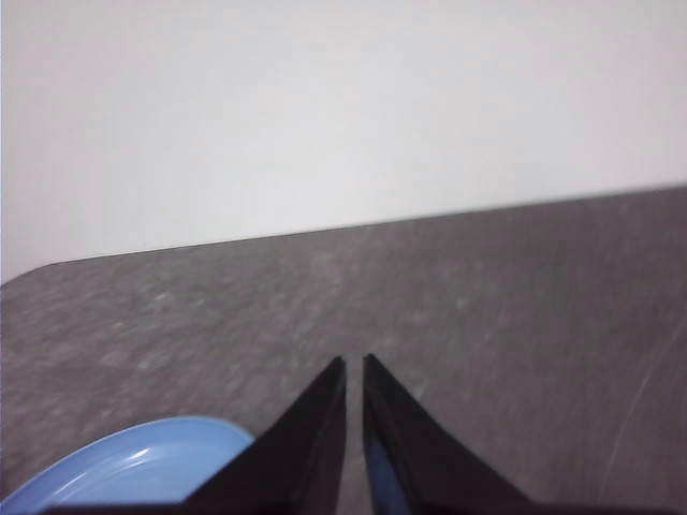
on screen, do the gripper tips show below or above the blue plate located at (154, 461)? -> Above
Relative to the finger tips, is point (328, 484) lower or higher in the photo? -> Lower
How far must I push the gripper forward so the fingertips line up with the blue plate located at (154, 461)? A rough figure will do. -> 0.17 m
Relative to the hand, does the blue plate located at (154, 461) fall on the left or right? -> Left
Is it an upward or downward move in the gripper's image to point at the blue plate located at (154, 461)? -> Down
